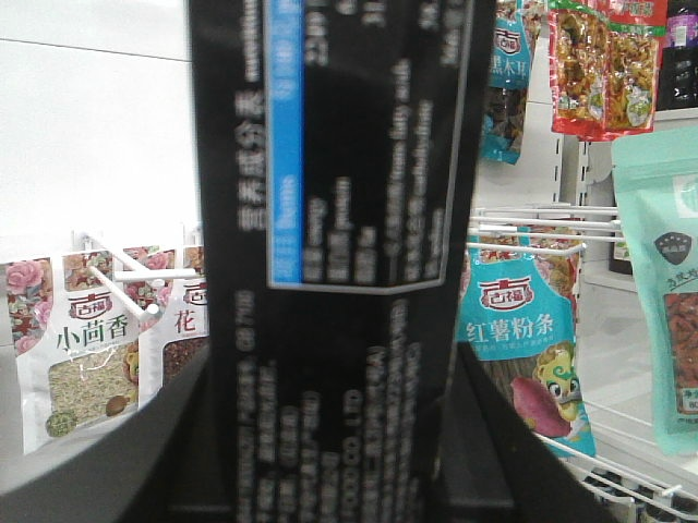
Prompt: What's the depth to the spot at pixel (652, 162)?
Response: Looks like 332 mm.

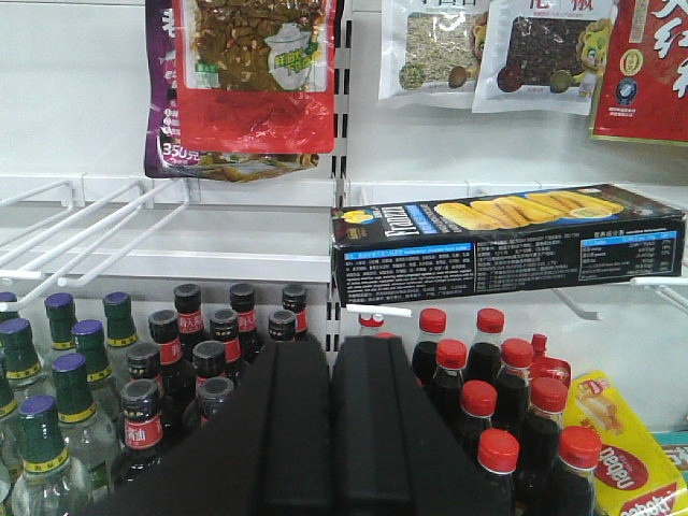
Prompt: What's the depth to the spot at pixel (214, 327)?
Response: Looks like 582 mm.

